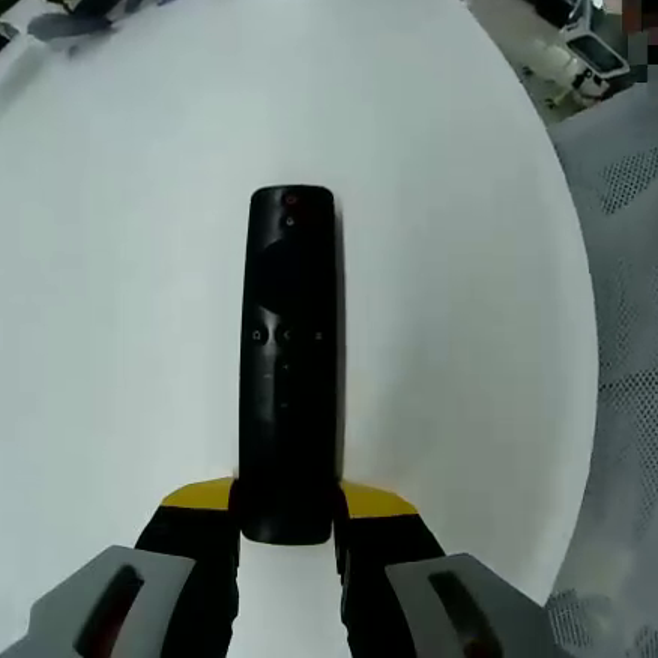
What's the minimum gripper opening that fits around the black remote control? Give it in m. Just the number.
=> 0.033
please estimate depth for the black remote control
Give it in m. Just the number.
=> 0.100
